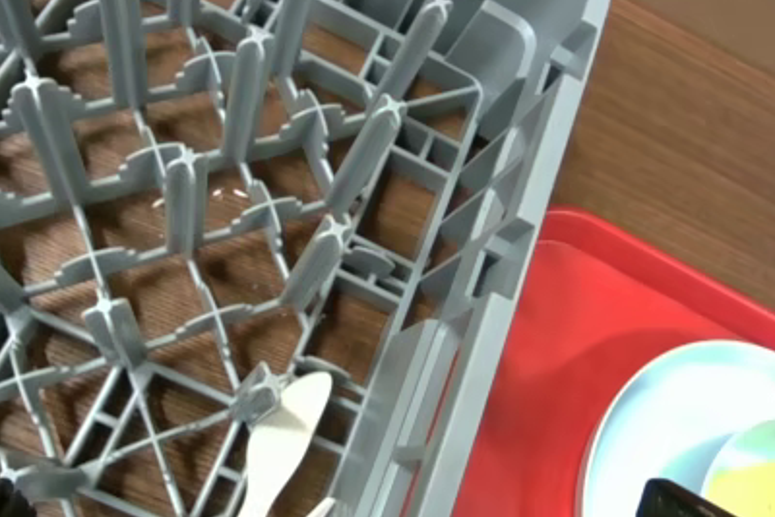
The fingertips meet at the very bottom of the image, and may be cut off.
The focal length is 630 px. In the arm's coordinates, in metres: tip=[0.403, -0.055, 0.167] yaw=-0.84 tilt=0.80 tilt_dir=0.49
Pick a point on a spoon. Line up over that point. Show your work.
Spoon: pixel (283, 432)
Where the gripper would land: (238, 501)
Gap right in the image ≈ 0.016 m
Gap up in the image ≈ 0.025 m
Image right, in the arm's axes = (cos(yaw), sin(yaw)) = (cos(-0.84), sin(-0.84)) = (0.667, -0.745)
Image up, in the arm's axes = (-sin(yaw), cos(yaw)) = (0.745, 0.667)
Move = gap right × image right + gap up × image up = 0.016 × (0.667, -0.745) + 0.025 × (0.745, 0.667) = (0.029, 0.005) m
Goal = tip + move = (0.403, -0.055) + (0.029, 0.005) = (0.432, -0.050) m
Distance to move = √(0.029² + 0.005²) = 0.029 m
Lined up already (within 0.02 m)? 0.029 ≥ 0.02, so no
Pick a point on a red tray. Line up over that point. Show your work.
Red tray: pixel (619, 304)
Where the gripper would land: (238, 501)
Gap right in the image ≈ 0.199 m
Gap up in the image ≈ 0.099 m
Image right, in the arm's axes = (cos(yaw), sin(yaw)) = (cos(-0.84), sin(-0.84)) = (0.667, -0.745)
Image up, in the arm's axes = (-sin(yaw), cos(yaw)) = (0.745, 0.667)
Move = gap right × image right + gap up × image up = 0.199 × (0.667, -0.745) + 0.099 × (0.745, 0.667) = (0.206, -0.082) m
Goal = tip + move = (0.403, -0.055) + (0.206, -0.082) = (0.609, -0.137) m
Distance to move = √(0.206² + (-0.082)²) = 0.222 m
Lined up already (within 0.02 m)? 0.222 ≥ 0.02, so no
